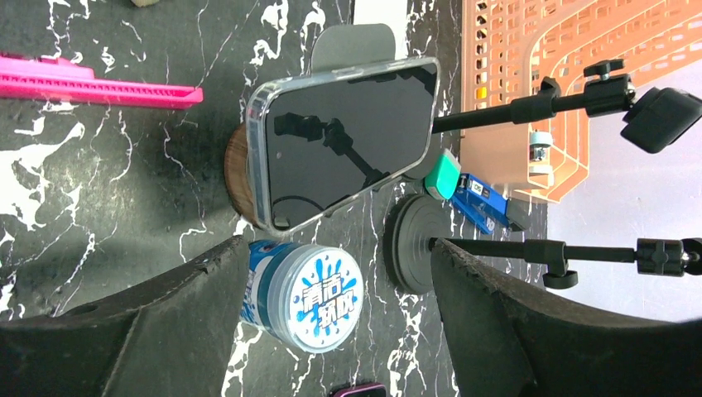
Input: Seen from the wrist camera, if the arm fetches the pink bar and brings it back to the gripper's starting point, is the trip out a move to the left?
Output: yes
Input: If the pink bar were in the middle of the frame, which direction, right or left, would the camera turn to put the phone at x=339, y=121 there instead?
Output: right
